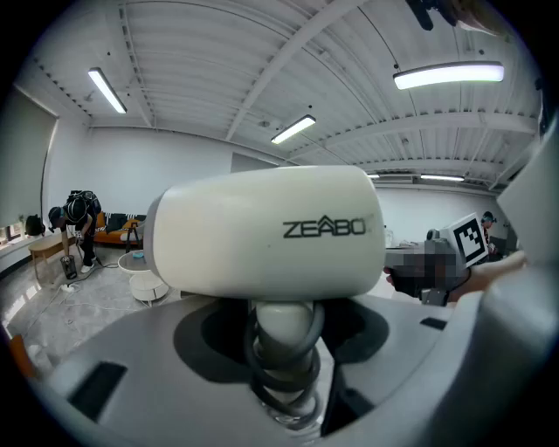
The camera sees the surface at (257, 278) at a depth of 6.4 cm.
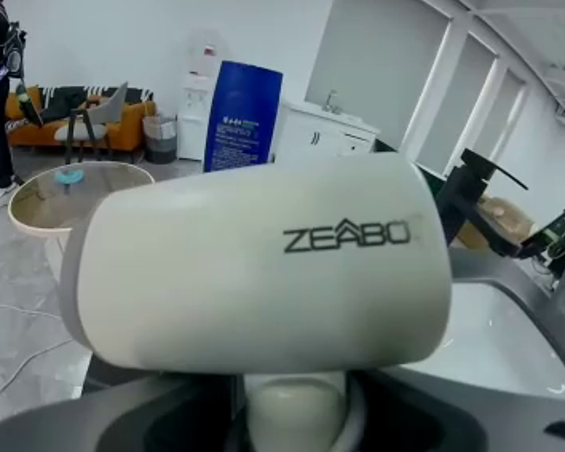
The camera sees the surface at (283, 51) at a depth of 221.5 cm.
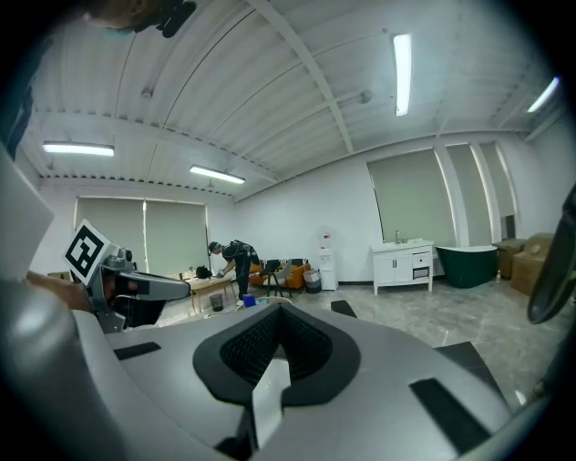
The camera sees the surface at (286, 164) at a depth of 295.7 cm.
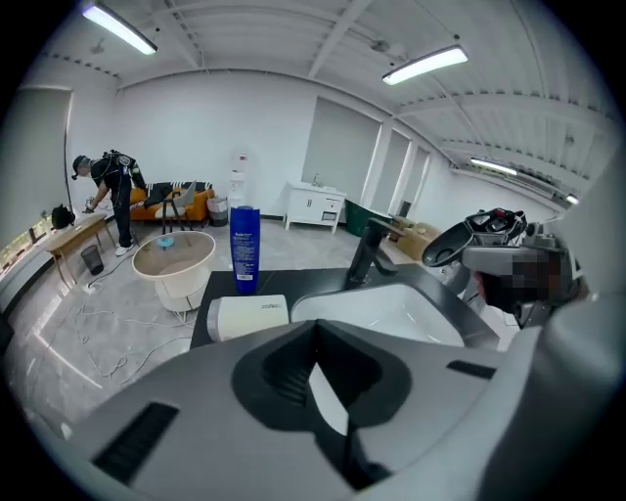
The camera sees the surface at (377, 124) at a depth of 245.1 cm.
